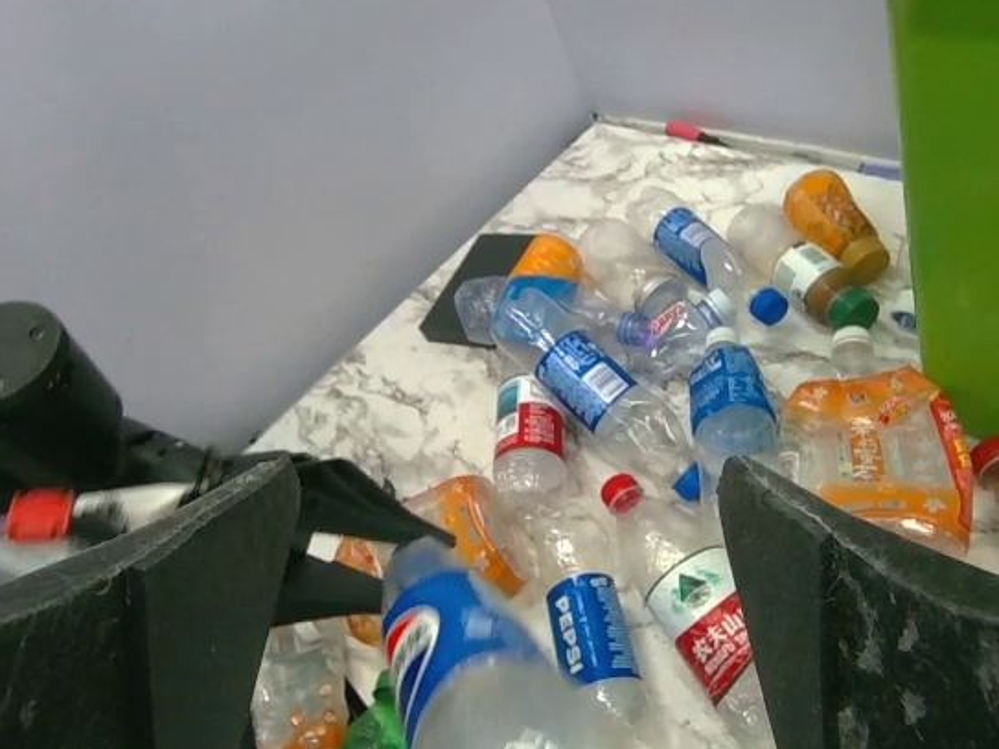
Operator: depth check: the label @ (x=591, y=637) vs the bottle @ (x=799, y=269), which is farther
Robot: the bottle
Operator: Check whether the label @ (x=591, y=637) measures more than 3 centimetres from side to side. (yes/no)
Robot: yes
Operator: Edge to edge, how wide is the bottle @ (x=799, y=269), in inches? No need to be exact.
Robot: approx. 2 inches
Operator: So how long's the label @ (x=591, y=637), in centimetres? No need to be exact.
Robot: approx. 7 centimetres
